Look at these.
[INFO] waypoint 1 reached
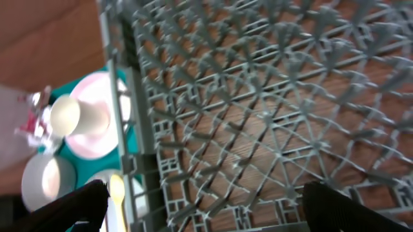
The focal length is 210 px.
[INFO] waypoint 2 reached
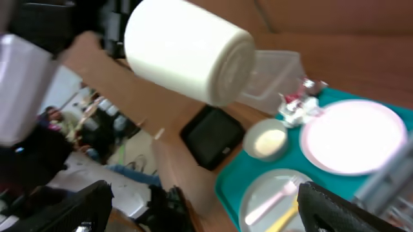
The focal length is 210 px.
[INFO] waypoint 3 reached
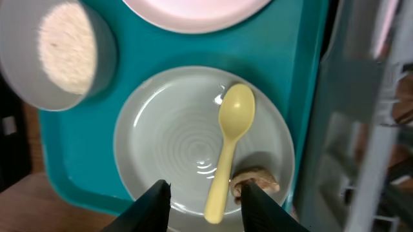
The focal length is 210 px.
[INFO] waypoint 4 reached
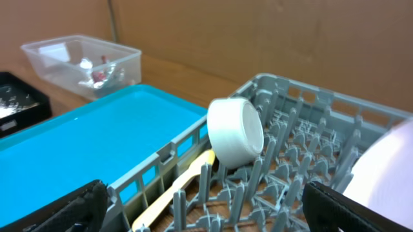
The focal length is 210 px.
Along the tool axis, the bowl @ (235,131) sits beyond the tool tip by 18.1 centimetres.
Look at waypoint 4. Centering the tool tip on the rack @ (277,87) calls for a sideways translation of 17.0 centimetres right.
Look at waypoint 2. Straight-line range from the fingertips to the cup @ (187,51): 8.4 centimetres.
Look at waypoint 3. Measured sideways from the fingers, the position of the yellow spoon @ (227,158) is 2.3 centimetres right.
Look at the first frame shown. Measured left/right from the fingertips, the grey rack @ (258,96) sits 8.6 centimetres right.
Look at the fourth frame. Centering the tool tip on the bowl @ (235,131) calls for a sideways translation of 4.2 centimetres right.
